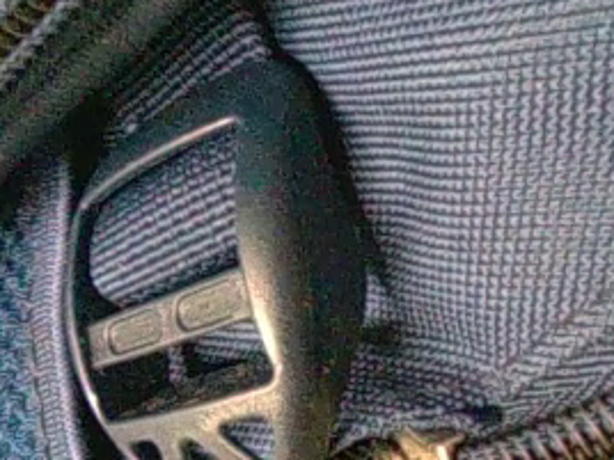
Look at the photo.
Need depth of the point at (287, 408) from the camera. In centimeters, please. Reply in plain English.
Depth: 8.0 cm.

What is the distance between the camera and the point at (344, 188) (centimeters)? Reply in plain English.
The depth is 8.4 cm.

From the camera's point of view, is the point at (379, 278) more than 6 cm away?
Yes

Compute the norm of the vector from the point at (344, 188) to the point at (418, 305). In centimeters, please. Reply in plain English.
I'd say 1.3 cm.

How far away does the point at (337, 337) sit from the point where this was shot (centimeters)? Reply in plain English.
That's 8.1 cm.

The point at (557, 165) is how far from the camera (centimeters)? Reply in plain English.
Depth: 6.9 cm.

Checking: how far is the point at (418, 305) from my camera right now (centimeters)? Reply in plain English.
Its depth is about 8.1 cm.

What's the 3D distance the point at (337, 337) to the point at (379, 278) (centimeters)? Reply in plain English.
About 0.7 cm, straight-line.

